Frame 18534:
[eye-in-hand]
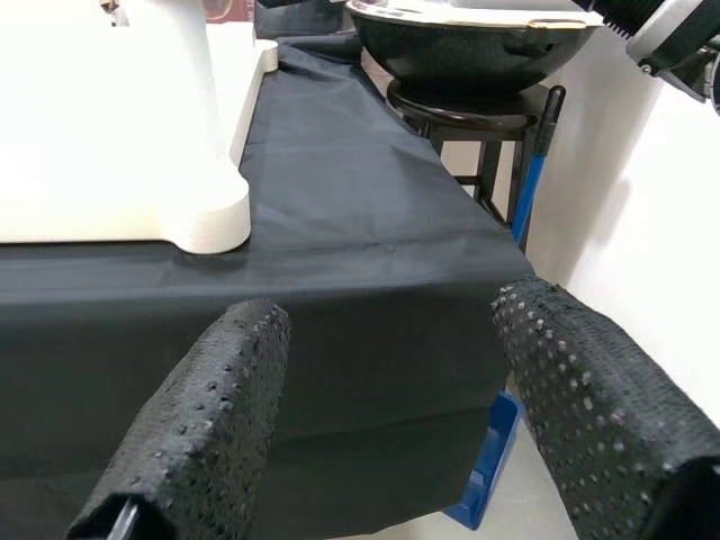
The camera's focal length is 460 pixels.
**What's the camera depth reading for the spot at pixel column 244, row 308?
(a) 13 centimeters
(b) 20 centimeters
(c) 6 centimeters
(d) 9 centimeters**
(d) 9 centimeters

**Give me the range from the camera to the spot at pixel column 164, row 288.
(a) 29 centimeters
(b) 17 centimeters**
(a) 29 centimeters

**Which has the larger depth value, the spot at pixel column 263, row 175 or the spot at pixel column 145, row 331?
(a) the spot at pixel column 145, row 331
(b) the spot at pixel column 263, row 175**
(b) the spot at pixel column 263, row 175

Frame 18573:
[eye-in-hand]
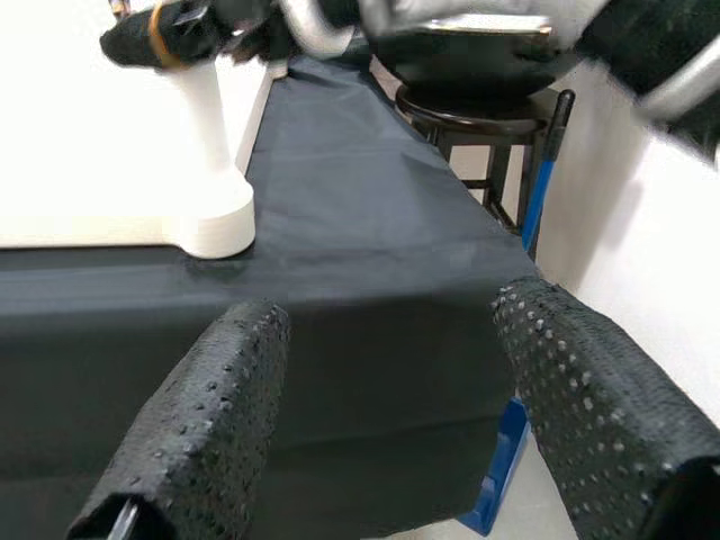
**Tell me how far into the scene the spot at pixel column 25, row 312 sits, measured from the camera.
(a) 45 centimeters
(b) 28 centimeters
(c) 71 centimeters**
(b) 28 centimeters

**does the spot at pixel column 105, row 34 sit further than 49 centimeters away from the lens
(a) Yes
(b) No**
(b) No

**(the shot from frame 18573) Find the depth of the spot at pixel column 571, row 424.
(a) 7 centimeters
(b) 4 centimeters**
(a) 7 centimeters

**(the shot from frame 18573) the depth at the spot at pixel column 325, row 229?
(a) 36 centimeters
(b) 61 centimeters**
(a) 36 centimeters

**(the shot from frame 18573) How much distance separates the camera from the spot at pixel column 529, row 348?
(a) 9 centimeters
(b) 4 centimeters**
(a) 9 centimeters

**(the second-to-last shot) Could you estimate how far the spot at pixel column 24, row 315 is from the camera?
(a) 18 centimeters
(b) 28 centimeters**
(b) 28 centimeters

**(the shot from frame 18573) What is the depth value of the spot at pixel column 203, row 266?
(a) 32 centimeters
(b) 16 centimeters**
(a) 32 centimeters

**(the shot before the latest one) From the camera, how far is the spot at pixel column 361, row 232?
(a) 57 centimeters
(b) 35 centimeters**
(b) 35 centimeters

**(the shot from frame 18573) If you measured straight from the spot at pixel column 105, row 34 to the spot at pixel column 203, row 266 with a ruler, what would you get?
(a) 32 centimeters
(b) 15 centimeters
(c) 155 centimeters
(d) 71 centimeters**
(b) 15 centimeters

